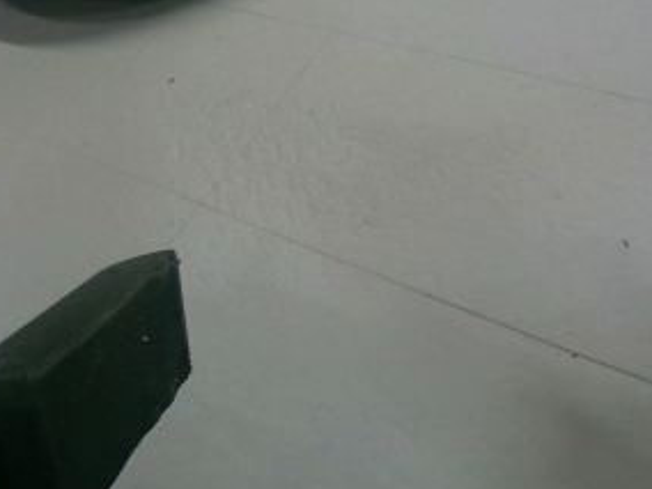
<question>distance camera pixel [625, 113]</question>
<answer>Approx. 154 mm</answer>
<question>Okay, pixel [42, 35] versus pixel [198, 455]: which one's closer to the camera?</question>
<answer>Pixel [198, 455]</answer>
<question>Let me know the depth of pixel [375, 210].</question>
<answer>Approx. 157 mm</answer>
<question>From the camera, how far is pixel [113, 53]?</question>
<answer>Approx. 228 mm</answer>
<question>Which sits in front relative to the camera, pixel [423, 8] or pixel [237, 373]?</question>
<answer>Pixel [237, 373]</answer>
